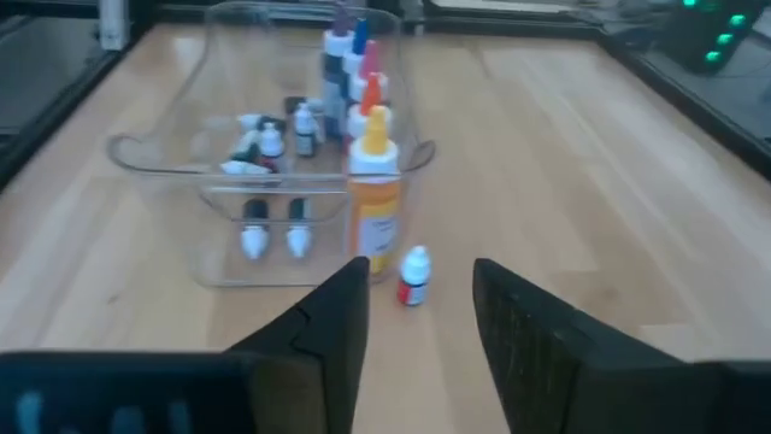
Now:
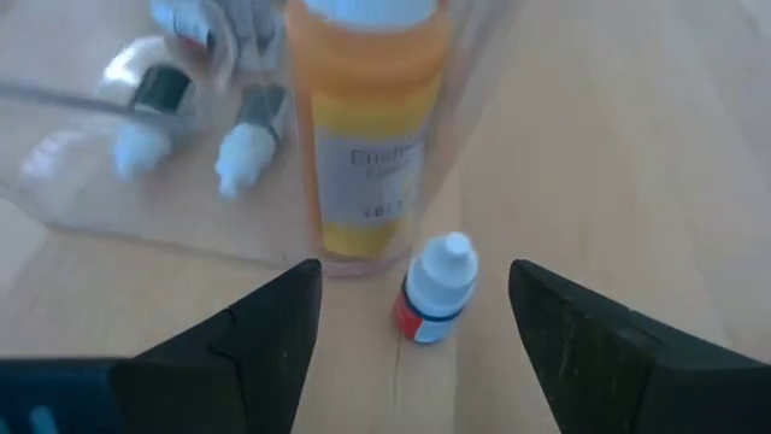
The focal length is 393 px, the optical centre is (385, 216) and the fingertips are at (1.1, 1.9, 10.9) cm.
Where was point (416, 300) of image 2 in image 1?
[408, 278]
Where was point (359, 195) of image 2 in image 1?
[378, 238]
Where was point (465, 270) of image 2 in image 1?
[426, 258]
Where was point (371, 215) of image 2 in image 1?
[380, 249]
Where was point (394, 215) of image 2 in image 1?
[390, 248]
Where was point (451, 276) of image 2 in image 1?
[421, 262]
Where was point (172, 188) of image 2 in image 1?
[272, 257]
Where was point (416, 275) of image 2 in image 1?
[405, 266]
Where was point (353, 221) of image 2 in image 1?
[374, 253]
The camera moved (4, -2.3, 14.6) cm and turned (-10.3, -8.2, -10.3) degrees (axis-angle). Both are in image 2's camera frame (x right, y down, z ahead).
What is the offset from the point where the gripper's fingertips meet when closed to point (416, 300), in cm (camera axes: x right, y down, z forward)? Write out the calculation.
Match in image 1: (408, 278)
Lens distortion: small
With the camera's turn undone = (408, 278) rotated by (10.3, 8.2, 10.3) degrees = (459, 216)
Parallax in y = 216 - 300 = -84 px
Pixels from centre = 216 - 216 = 0 px
Depth = (focal length * move down - pixels from centre * move ahead) / parallax = (393 * (-2.3) - 0 * 14.6) / (-84) = (-903.9 - 0) / (-84) = -903.9 / (-84) = 10.8 cm
Right of the camera = (x - centre x) * depth / focal length = (416 - 385) * 10.8 / 393 = 0.9 cm
Down from the camera = (y - centre y) * depth / focal length = (300 - 216) * 10.8 / 393 = 2.3 cm
Offset = (right, down, depth) - fingertips = (0.9, 2.3, 10.8) - (1.1, 1.9, 10.9) = (-0.2, 0.4, -0.1) cm
Between the fingers? yes
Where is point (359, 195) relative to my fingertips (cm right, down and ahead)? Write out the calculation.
Match in image 1: (378, 238)
Lens distortion: small
With the camera's turn undone = (378, 238) rotated by (10.3, 8.2, 10.3) degrees = (437, 171)
Parallax in x = 437 - 359 = 78 px
Pixels from centre = 437 - 385 = 52 px
Depth = (focal length * move right - pixels from centre * move ahead) / parallax = (393 * 4 - 52 * 14.6) / 78 = (1572 - 759.2) / 78 = 812.8 / 78 = 10.4 cm
Right of the camera = (x - centre x) * depth / focal length = (359 - 385) * 10.4 / 393 = -0.7 cm
Down from the camera = (y - centre y) * depth / focal length = (195 - 216) * 10.4 / 393 = -0.6 cm
Offset = (right, down, depth) - fingertips = (-0.7, -0.6, 10.4) - (1.1, 1.9, 10.9) = (-1.8, -2.5, -0.5) cm
Between the fingers? no
